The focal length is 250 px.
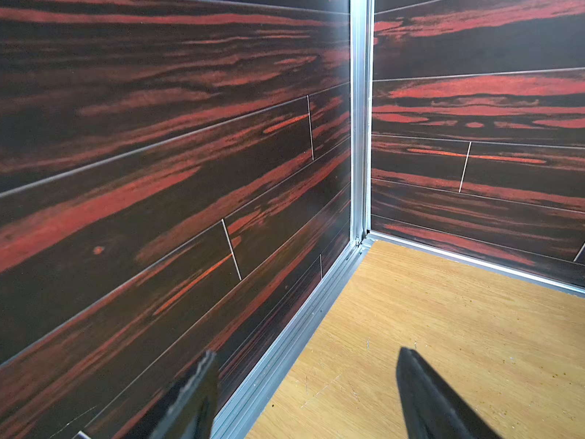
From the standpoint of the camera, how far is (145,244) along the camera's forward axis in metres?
0.27

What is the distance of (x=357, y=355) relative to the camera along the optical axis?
427 mm

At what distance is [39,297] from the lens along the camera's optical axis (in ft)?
0.69

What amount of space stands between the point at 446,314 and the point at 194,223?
476mm

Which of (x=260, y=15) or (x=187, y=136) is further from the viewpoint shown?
(x=260, y=15)

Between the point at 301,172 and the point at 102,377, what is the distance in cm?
37.0

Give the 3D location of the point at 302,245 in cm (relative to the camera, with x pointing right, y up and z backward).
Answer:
(2.4, -5.2, -51.7)

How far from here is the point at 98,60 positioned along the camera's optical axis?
20.7 centimetres

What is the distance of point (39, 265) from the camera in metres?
0.21

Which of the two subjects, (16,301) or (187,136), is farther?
(187,136)

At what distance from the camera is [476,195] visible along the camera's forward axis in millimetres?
510

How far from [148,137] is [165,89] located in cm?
4.8

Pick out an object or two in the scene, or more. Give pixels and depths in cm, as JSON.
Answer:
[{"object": "aluminium rail", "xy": [285, 341], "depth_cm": 48.9}]

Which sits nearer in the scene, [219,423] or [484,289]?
[219,423]

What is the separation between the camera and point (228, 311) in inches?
15.27

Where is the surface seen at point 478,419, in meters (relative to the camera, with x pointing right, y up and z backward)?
(0.048, -0.048, -0.061)

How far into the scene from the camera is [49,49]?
0.611 ft

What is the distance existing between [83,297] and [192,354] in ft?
0.55
